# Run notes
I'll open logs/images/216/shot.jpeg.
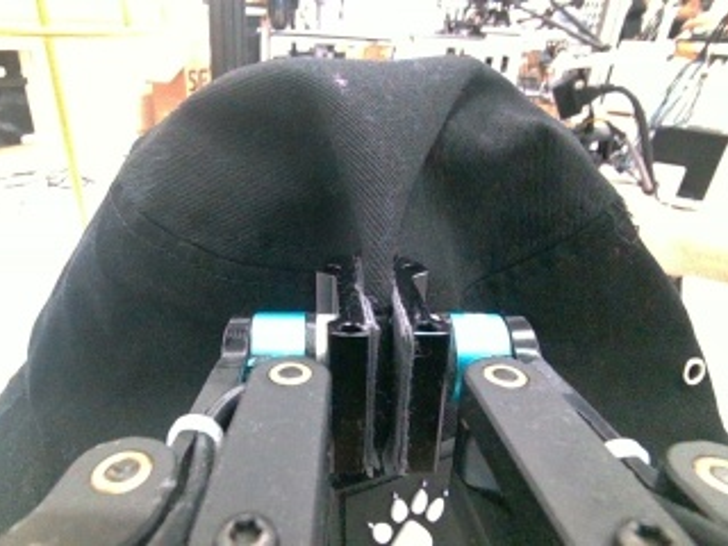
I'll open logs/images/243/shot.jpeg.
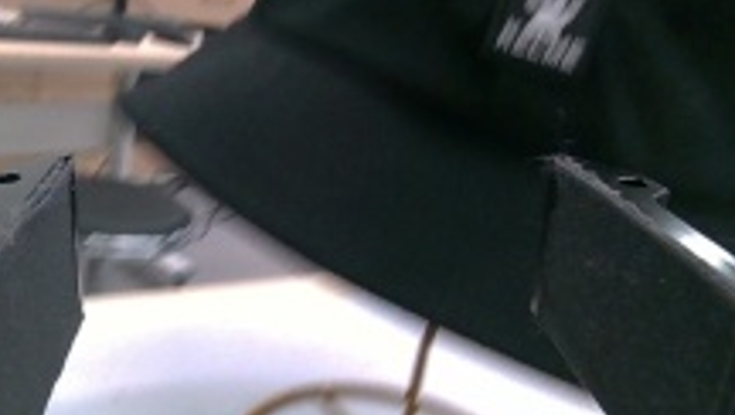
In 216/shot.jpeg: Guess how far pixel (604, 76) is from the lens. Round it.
It's roughly 15 inches from the lens.
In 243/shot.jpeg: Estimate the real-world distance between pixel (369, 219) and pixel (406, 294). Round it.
Roughly 1 inch.
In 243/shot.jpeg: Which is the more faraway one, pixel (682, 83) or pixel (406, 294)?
I think pixel (682, 83).
